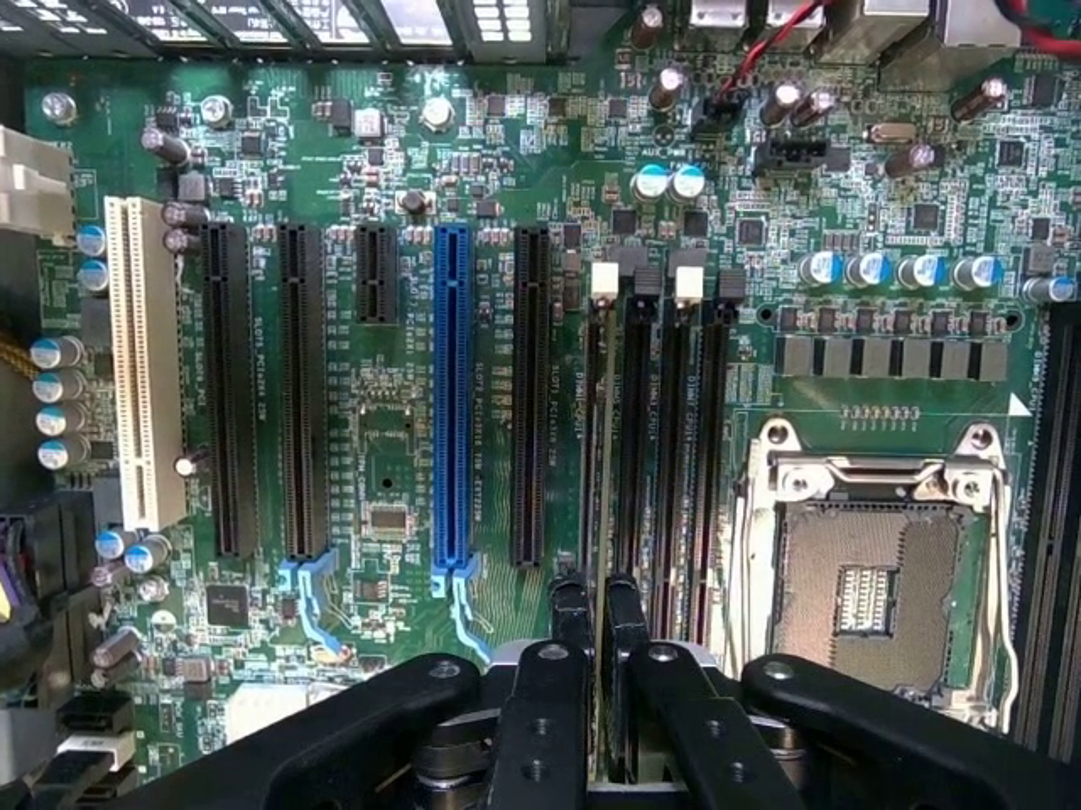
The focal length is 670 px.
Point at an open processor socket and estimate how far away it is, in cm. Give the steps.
Pixel: (870, 591)
Opposite edges: (727, 571), (1006, 576)
Size in the image = √((1006 - 727)² + (576 - 571)²) = 279 px
Physical size ≈ 7.9 cm
Depth = focal length · physical size / size in the image = 670 · 7.9 / 279 = 19.0 cm
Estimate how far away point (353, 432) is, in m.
0.19
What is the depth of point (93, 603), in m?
0.19
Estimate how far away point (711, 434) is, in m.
0.18
